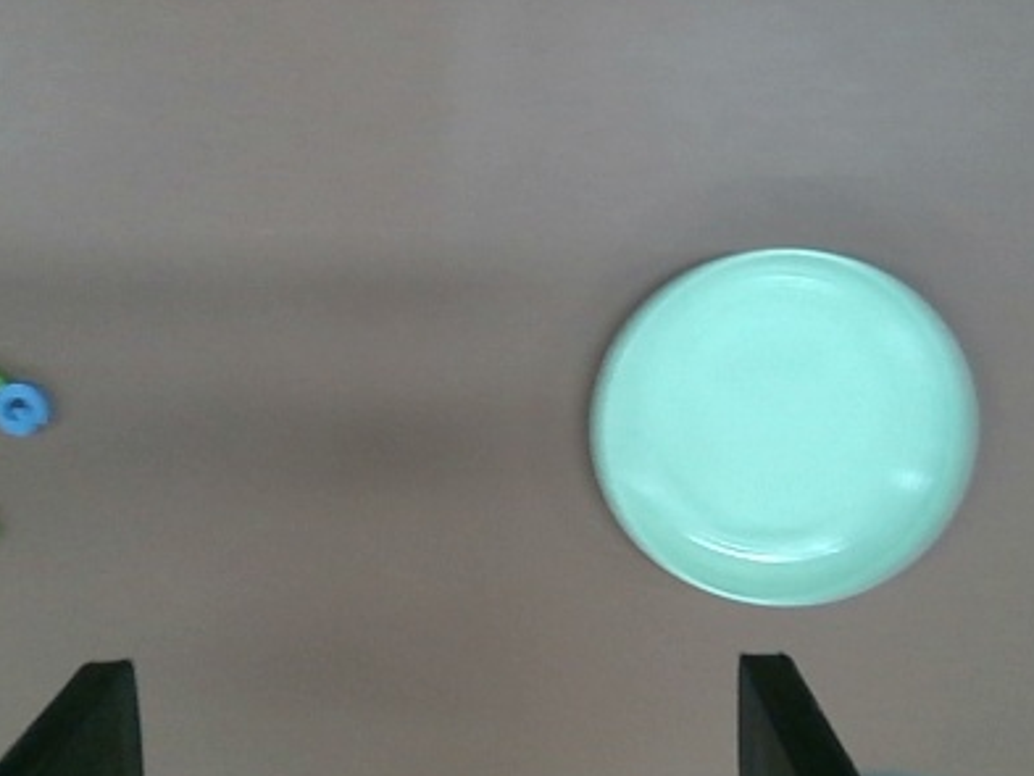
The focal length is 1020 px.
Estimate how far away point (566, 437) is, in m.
0.580
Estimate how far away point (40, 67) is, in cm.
57.4
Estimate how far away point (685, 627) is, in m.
0.590
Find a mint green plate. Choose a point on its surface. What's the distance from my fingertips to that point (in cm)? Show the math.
Where the fingertips would meet: pixel (439, 674), depth ≈ 16.4 cm
Mint green plate: pixel (782, 430), depth ≈ 56.6 cm
Ahead = object depth − fingertip depth = 56.6 − 16.4 = 40.2 cm
Right of the fingertips ≈ 16.4 cm
Down from the fingertips ≈ 1.0 cm
Total distance = √(ahead² + right² + down²) = √(40.2² + 16.4² + 1.0²) = 43.4 cm
